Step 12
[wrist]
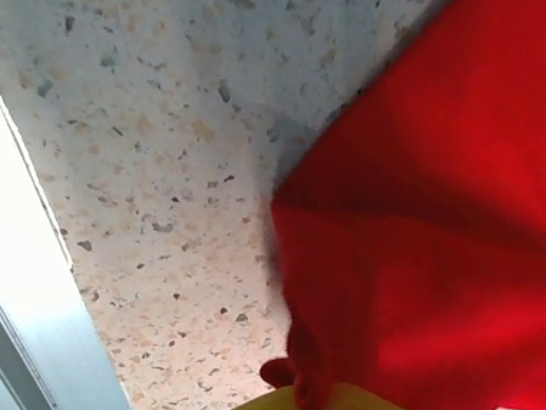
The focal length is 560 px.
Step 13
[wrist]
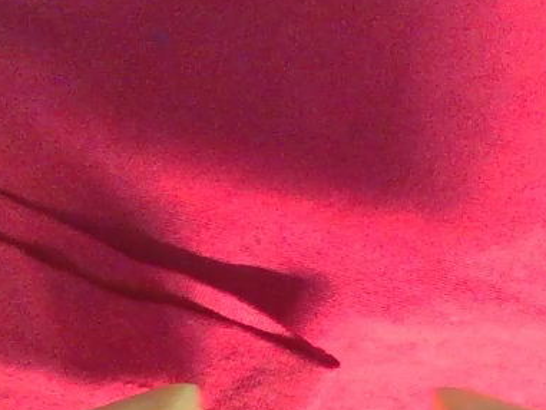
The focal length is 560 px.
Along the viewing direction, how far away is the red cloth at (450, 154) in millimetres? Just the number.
105
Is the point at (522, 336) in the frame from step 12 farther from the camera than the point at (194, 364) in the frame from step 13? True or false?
true
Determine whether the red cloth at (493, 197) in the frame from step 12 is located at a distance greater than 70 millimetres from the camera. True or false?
true
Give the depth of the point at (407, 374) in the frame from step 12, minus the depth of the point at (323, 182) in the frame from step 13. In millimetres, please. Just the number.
64
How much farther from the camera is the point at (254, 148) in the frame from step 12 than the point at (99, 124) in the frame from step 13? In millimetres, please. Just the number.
31
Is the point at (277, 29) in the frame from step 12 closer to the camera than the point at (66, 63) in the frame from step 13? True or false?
false
